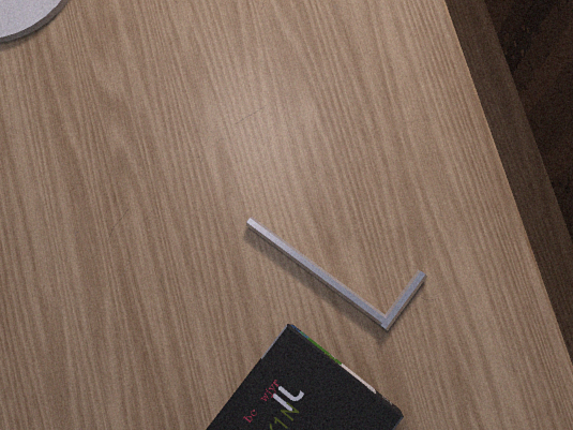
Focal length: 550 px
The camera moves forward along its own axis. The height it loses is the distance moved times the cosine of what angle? 14 deg
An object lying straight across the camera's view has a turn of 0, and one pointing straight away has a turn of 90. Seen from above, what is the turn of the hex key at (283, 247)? 37 deg
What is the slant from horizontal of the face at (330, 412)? 0 deg
